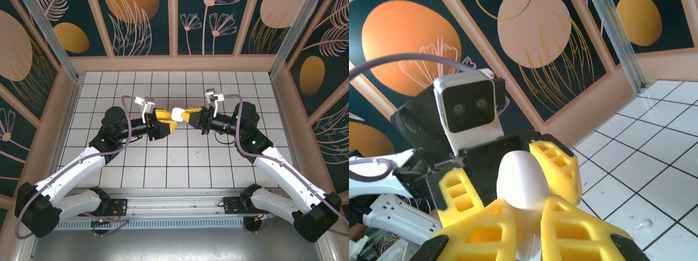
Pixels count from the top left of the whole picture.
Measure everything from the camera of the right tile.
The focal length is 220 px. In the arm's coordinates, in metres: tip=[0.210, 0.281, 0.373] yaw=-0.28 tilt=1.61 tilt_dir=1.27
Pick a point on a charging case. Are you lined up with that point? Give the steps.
Charging case: pixel (520, 180)
Going straight down, the gripper lands at: (528, 212)
Gap right in the picture ~ 0.005 m (measured in the arm's xy plane; from this camera angle, the point appears left of the landing spot)
Gap up in the picture ~ 0.004 m
Picture right, in the arm's axes = (cos(yaw), sin(yaw)) = (cos(-0.28), sin(-0.28)) = (0.961, -0.276)
Picture up, in the arm's axes = (-sin(yaw), cos(yaw)) = (0.276, 0.961)
Move = gap right * picture right + gap up * picture up = 0.005 * (0.961, -0.276) + 0.004 * (0.276, 0.961) = (0.006, 0.002) m
Goal = tip + move = (0.210, 0.281) + (0.006, 0.002) = (0.216, 0.283) m
Length of the move = sqrt(0.006**2 + 0.002**2) = 0.006 m
Lined up (within 0.02 m)? 0.006 < 0.02, so yes
